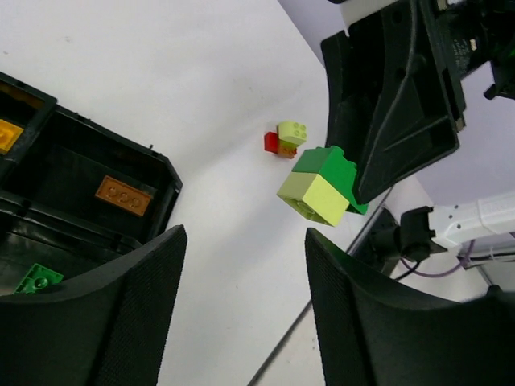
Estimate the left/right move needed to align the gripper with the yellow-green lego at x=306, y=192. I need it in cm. Right: 3.5 cm
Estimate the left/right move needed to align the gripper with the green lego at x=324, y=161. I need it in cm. Right: 4.6 cm
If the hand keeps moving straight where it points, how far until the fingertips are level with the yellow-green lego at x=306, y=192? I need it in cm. Approx. 3.7 cm
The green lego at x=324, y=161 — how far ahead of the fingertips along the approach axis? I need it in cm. Approx. 5.4 cm
